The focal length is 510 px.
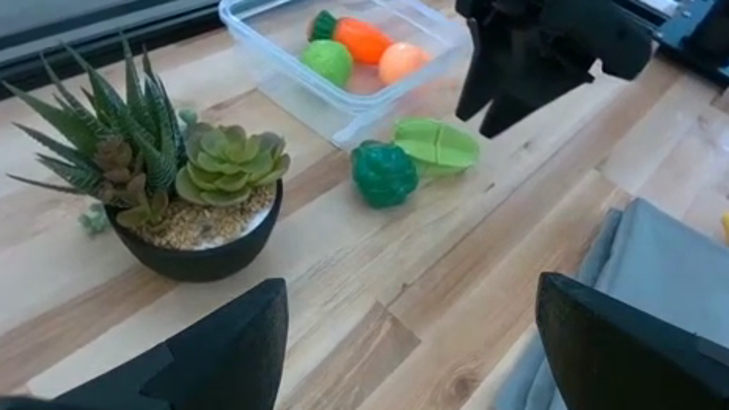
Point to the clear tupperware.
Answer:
[344,55]

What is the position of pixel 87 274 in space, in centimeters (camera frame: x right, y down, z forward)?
(-17.4, 4.3, 31.6)

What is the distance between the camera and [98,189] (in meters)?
0.258

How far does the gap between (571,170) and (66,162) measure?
1.323ft

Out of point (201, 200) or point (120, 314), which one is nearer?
point (201, 200)

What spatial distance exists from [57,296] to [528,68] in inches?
13.06

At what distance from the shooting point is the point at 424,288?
35.5 cm

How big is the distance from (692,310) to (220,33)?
0.473 m

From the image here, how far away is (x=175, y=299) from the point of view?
0.315 meters

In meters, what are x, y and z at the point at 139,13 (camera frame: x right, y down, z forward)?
(-0.902, -0.766, 2.026)

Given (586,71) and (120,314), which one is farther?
(586,71)

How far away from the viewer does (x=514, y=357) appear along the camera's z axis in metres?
0.333

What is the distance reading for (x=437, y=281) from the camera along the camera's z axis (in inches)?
14.23

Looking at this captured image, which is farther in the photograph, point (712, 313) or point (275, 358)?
point (712, 313)

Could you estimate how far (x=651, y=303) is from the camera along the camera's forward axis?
1.160 feet

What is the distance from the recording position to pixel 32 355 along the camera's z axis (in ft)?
0.915

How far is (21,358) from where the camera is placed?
0.277 metres

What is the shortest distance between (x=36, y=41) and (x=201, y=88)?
175.9 cm
